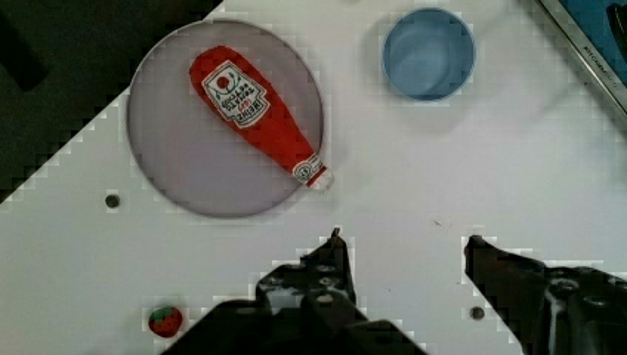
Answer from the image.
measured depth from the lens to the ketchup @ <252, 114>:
537 millimetres
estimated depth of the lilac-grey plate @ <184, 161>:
575 millimetres
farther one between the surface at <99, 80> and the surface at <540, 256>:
the surface at <99, 80>
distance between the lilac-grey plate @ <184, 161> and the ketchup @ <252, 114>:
113 millimetres
